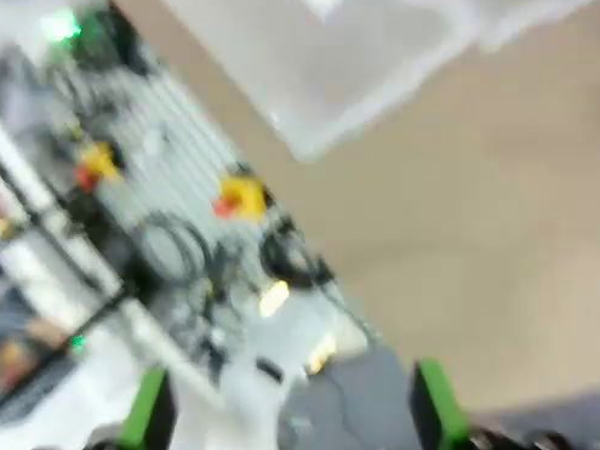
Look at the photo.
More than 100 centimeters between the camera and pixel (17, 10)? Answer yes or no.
No.

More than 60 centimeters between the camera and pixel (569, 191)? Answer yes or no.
No.

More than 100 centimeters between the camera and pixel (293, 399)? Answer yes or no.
Yes.

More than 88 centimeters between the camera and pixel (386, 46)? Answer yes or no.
No.

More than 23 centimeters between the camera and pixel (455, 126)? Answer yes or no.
Yes.

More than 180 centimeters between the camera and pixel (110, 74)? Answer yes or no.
No.

